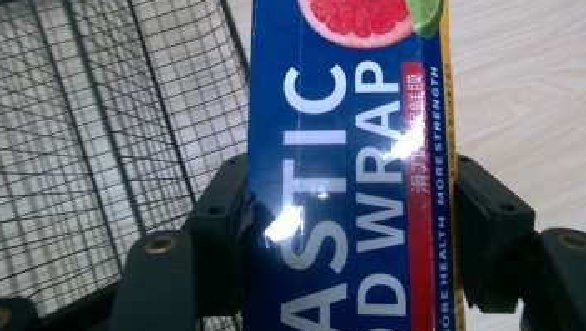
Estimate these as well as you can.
> Guess how far the spot at pixel (397, 193) is from the lens. No need to be exact.
Approximately 8 centimeters.
> How far away does the spot at pixel (310, 326) sit from the point where this was shot? No need to be exact.
Approximately 8 centimeters.
> is the spot at pixel (172, 273) further away than 2.8 centimeters from cam
Yes.
> What distance is the spot at pixel (423, 42) from the camera at? No need to be exact.
Approximately 9 centimeters.
